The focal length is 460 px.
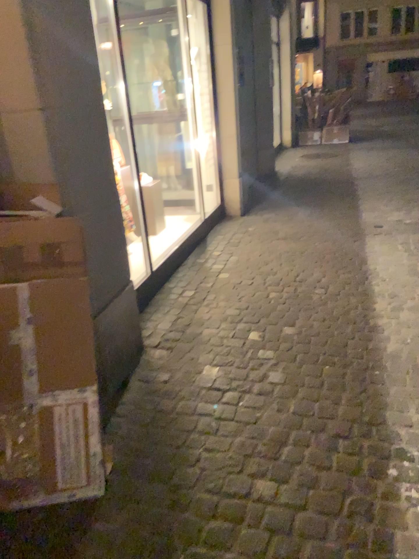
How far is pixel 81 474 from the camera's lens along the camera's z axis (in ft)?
5.58

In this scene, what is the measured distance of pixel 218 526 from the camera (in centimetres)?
154

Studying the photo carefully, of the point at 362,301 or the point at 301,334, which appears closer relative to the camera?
the point at 301,334

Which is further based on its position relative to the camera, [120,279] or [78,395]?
[120,279]

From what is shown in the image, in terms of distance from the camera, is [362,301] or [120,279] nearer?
[120,279]

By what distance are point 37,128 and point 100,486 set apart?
4.50ft

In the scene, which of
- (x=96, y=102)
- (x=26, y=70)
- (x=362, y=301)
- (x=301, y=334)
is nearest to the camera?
(x=26, y=70)

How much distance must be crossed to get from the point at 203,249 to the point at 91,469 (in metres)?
2.79

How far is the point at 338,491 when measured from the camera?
1.65 metres

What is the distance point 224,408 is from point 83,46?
66.8 inches

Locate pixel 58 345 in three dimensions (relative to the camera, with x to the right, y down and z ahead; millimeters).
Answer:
(-541, 259, 1669)

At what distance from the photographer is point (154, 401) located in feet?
7.25

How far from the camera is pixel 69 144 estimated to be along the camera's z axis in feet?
6.27

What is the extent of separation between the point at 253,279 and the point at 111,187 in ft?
5.28

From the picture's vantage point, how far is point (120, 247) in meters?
2.34

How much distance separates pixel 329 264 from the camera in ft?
12.4

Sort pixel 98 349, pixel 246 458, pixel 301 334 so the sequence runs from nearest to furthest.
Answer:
pixel 246 458 → pixel 98 349 → pixel 301 334

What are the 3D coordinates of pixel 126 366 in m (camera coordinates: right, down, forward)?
(-0.42, 0.48, 2.37)

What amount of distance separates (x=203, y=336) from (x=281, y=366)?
0.57 m

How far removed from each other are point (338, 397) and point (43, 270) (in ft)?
4.67

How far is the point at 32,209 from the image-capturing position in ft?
5.91

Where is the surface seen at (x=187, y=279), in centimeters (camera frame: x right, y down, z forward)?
(-16, 5, 364)

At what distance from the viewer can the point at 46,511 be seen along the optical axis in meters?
1.64
